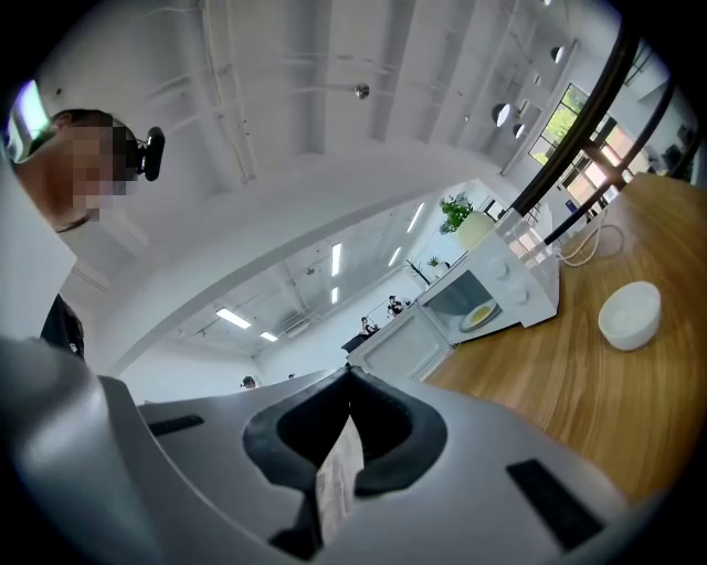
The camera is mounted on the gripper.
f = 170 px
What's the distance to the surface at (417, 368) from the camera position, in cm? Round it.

56

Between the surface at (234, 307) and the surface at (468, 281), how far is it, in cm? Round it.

399

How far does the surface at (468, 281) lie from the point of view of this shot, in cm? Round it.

67

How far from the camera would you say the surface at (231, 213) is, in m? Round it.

1.57

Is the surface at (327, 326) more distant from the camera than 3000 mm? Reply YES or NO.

YES.

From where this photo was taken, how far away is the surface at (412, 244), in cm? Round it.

545

